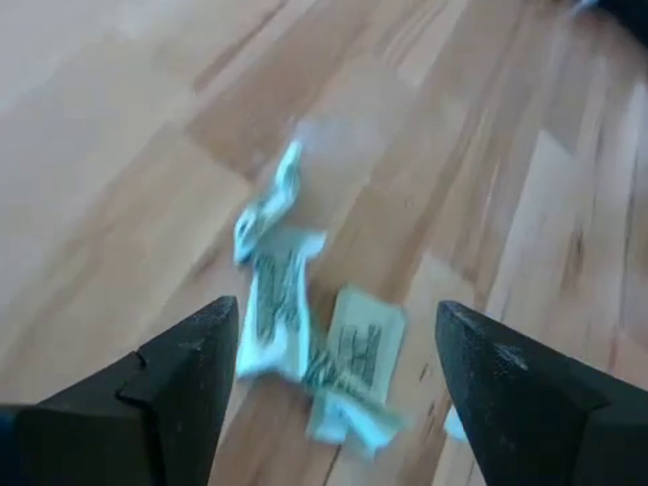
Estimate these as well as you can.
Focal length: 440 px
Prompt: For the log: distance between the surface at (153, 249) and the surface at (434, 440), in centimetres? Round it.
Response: 14 centimetres

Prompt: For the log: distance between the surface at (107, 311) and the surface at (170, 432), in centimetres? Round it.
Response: 10 centimetres

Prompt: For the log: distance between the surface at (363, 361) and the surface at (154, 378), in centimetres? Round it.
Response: 13 centimetres

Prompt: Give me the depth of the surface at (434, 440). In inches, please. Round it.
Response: 7 inches

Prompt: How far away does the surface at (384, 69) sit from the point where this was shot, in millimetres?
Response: 253 millimetres

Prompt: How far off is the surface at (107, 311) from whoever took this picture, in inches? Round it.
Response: 6 inches

